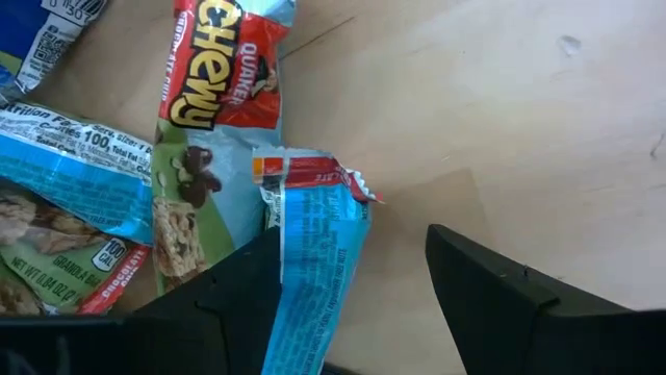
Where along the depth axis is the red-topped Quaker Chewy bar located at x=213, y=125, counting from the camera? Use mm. About 92 millimeters.
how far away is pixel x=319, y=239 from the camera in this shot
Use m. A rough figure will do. Estimated at 0.10 meters.
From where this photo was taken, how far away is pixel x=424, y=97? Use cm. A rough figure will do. That's 10 centimeters.
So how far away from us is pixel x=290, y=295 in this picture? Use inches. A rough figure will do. Roughly 4 inches.
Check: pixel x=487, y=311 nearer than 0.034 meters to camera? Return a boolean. false
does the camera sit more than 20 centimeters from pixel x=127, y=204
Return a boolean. false
